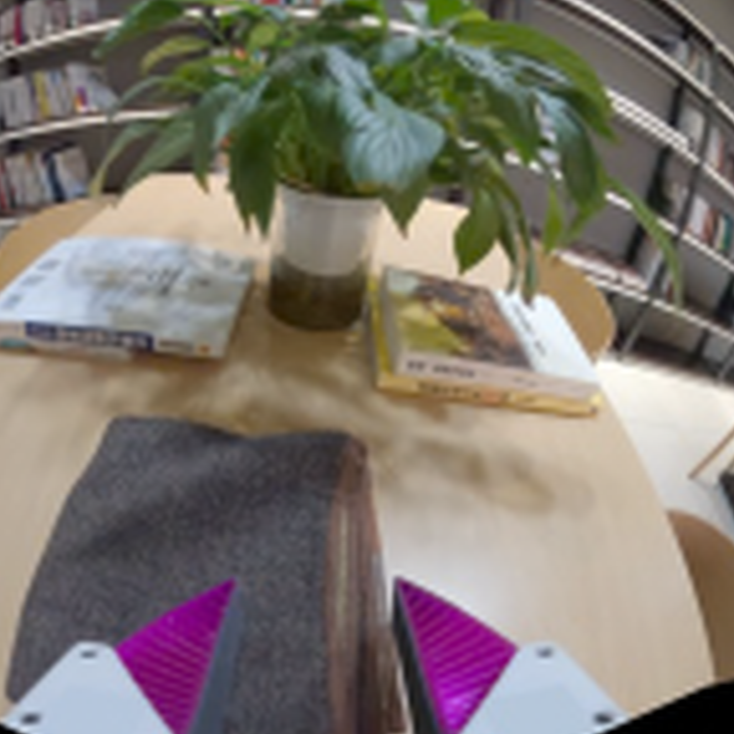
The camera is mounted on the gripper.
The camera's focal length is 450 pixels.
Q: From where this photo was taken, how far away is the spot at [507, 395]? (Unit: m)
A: 0.381
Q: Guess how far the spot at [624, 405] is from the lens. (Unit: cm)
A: 184.1
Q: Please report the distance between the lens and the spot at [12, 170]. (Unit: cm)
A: 136.6
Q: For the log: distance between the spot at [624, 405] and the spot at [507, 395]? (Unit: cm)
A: 183.0
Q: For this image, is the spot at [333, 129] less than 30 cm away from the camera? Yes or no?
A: yes
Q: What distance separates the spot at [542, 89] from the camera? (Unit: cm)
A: 21.3
